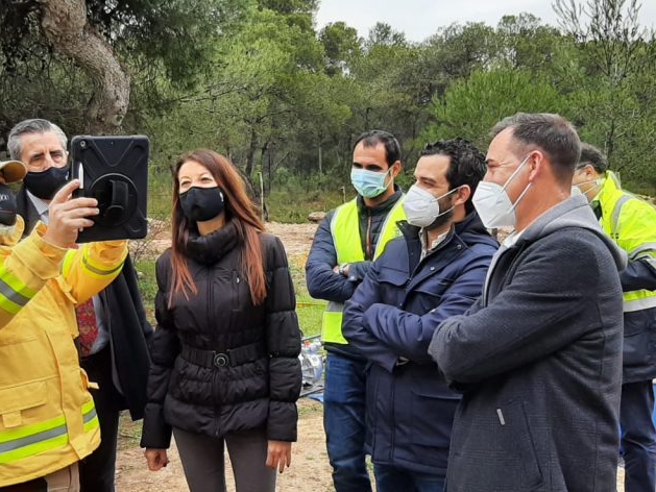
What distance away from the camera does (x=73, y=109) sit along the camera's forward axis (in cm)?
1096

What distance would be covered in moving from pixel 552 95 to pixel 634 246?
22.7 m

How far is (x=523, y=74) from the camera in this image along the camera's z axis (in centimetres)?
2691

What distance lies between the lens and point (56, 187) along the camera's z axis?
297 centimetres

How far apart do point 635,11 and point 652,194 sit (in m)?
19.7

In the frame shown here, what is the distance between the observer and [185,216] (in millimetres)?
2883

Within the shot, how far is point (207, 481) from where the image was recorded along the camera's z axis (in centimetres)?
285

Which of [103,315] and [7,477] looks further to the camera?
[103,315]

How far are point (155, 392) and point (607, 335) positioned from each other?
1.72 m

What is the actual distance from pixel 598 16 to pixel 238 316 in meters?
18.5

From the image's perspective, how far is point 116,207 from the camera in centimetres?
208

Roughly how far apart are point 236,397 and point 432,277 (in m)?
0.85

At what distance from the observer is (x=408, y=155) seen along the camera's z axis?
37693 mm

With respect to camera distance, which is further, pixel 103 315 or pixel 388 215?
pixel 388 215

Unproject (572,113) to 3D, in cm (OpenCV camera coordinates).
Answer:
(679, -372, 2112)

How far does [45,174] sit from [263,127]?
30.0 meters

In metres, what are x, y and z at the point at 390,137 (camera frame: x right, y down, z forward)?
(0.32, -0.57, 3.89)

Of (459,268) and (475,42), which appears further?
(475,42)

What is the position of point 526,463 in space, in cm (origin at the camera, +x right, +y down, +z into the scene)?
(50, 55, 189)

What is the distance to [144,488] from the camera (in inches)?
179

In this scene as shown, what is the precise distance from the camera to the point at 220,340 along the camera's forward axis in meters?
2.77

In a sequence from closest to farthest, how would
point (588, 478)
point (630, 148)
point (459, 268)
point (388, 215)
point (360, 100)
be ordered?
point (588, 478)
point (459, 268)
point (388, 215)
point (630, 148)
point (360, 100)

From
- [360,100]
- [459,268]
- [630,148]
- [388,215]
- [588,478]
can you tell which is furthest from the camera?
[360,100]
